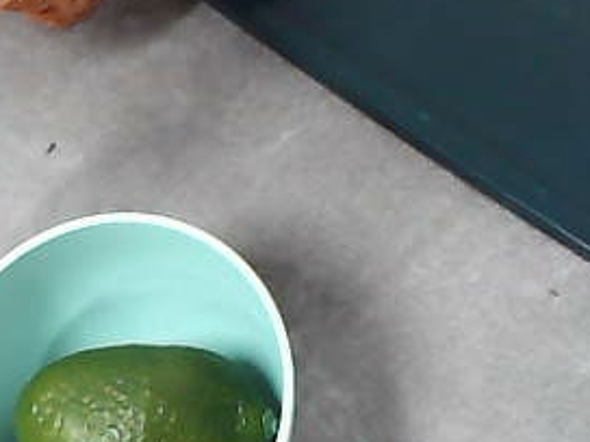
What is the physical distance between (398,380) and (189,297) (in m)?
0.075

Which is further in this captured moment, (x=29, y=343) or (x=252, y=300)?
(x=29, y=343)

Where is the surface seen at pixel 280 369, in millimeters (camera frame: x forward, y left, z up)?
(297, 4, -45)

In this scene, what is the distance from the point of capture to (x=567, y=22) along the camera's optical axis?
36.7cm

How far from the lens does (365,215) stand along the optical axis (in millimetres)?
355

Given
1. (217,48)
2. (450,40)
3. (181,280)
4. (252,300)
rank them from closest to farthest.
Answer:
(252,300), (181,280), (450,40), (217,48)

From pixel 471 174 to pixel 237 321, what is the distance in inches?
3.75

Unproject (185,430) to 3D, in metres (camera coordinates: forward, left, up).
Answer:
(0.280, 0.032, -0.061)

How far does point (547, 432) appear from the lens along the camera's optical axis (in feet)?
1.020

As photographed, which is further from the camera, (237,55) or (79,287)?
(237,55)

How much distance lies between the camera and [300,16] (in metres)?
0.393

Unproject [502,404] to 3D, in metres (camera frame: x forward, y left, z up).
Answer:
(0.317, -0.065, -0.059)

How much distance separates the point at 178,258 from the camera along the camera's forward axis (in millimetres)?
317

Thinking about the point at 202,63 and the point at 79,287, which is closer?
the point at 79,287

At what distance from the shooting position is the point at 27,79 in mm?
413

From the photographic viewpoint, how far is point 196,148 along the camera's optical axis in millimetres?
381

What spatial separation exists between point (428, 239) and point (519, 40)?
3.13 inches

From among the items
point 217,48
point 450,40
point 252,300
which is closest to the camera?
point 252,300

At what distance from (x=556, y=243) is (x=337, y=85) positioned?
9.9 centimetres

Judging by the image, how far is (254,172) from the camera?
372 millimetres

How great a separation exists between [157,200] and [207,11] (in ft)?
0.275

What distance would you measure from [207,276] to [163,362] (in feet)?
0.117

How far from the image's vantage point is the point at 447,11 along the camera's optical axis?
0.379 metres
